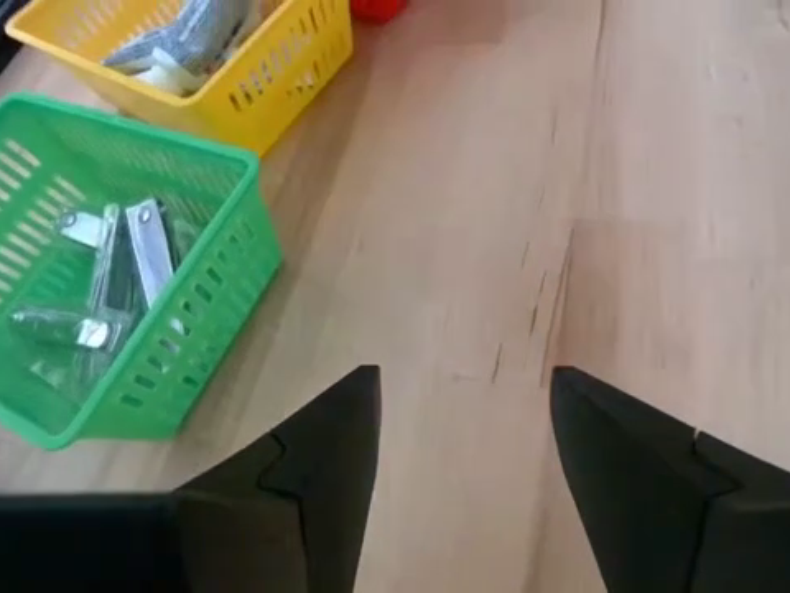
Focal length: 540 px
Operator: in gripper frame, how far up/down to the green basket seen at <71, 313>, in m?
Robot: down by 0.023 metres
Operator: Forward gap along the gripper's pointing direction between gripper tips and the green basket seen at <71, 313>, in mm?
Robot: ~105 millimetres
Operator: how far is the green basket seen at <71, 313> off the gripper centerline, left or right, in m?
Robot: left by 0.154 metres
